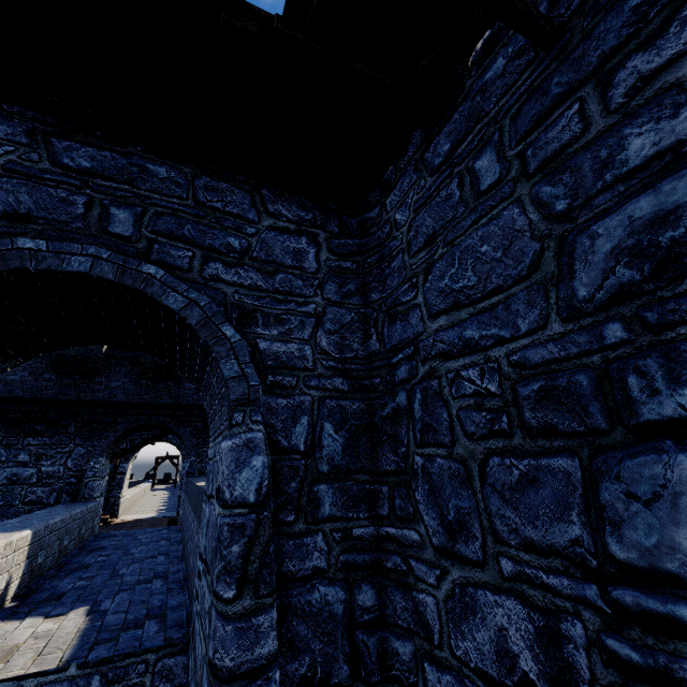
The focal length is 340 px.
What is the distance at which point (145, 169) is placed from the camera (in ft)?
12.3

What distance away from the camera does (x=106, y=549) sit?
9.25m

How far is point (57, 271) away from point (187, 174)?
175 centimetres

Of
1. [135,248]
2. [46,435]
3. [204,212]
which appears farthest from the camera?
[46,435]

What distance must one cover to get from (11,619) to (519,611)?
697cm

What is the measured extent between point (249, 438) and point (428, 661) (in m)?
2.32

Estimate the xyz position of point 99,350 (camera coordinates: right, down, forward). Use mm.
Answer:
(-8842, 253, 12438)

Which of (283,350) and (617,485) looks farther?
(283,350)

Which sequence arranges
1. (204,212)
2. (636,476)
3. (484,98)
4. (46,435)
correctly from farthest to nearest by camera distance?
1. (46,435)
2. (204,212)
3. (484,98)
4. (636,476)

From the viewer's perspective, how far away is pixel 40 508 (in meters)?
11.2

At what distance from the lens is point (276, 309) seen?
12.7 ft

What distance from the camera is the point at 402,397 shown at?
3.53 m

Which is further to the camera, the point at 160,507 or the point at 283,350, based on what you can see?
the point at 160,507

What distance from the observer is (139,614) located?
5.04m

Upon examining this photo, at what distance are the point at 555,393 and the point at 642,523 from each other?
28.5 inches

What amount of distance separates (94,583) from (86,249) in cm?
670

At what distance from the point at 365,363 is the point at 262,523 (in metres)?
1.95

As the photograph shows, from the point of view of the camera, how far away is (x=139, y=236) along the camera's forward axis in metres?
3.48

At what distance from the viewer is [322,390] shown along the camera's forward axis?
3.80 meters

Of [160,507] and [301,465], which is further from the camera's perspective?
[160,507]

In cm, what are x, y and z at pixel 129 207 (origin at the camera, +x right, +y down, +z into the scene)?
(-220, -139, 353)

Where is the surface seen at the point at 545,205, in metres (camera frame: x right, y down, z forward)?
(1.35, -0.92, 2.29)

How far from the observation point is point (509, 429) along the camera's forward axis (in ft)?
7.67
